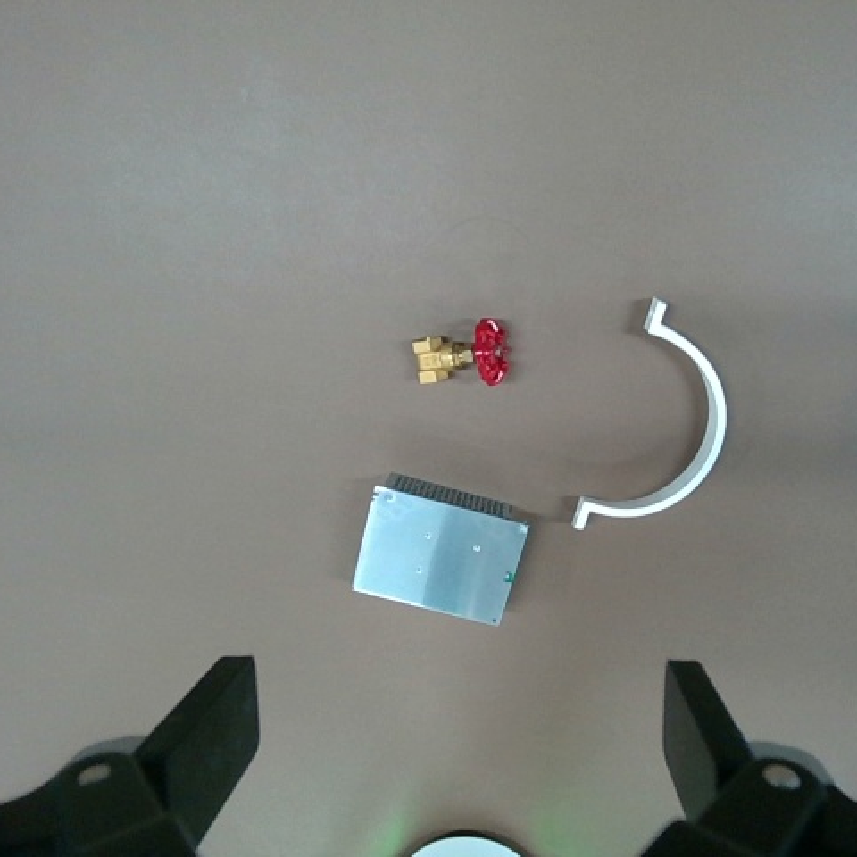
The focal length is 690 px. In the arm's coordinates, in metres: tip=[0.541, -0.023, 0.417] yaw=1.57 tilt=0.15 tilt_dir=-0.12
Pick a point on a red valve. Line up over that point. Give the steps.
Red valve: pixel (488, 349)
Where the gripper would land: (500, 392)
Gap right in the picture ≈ -0.008 m
Gap up in the picture ≈ 0.041 m
Picture right, in the arm's axes = (cos(yaw), sin(yaw)) = (cos(1.57), sin(1.57)) = (0.001, 1.000)
Picture up, in the arm's axes = (-sin(yaw), cos(yaw)) = (-1.000, 0.001)
Move = gap right × picture right + gap up × picture up = -0.008 × (0.001, 1.000) + 0.041 × (-1.000, 0.001) = (-0.041, -0.008) m
Target = tip + move = (0.541, -0.023) + (-0.041, -0.008) = (0.500, -0.031) m
Distance to move = √((-0.041)² + (-0.008)²) = 0.042 m
Already lined up (within 0.02 m)? 0.042 ≥ 0.02, so no
